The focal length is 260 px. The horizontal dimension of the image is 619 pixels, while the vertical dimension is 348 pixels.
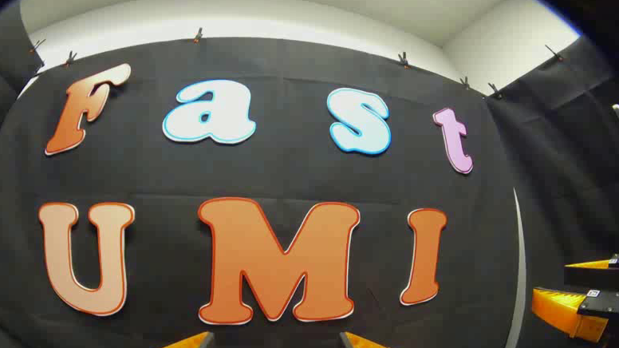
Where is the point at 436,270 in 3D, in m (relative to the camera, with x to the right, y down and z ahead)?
(0.400, 0.306, 0.656)

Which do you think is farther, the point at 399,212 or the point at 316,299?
the point at 399,212

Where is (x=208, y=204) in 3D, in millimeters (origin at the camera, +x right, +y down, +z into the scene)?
(-227, 73, 539)

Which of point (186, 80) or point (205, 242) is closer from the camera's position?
point (205, 242)

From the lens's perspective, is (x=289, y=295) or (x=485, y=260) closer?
(x=289, y=295)

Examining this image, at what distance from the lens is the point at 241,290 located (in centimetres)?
49.9

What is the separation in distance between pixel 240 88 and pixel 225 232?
0.454m

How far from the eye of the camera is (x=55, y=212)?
1.358 ft

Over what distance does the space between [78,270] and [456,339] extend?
1212 mm

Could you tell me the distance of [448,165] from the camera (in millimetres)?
771

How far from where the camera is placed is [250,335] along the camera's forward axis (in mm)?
475

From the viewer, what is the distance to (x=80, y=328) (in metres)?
0.335

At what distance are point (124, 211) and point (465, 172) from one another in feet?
3.396

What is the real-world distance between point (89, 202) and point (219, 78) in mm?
529

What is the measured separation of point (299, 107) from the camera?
69.1 cm

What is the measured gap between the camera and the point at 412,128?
2.554ft

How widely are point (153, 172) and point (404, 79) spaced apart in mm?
895

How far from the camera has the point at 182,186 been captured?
21.51 inches

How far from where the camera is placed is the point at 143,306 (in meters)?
0.422

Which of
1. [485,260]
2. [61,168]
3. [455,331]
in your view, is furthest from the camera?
[485,260]

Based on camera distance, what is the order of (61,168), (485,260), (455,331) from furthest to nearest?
(485,260) → (455,331) → (61,168)

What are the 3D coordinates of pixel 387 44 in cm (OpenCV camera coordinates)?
(37.5, -70.3, 101.1)

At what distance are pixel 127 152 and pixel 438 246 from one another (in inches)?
36.37
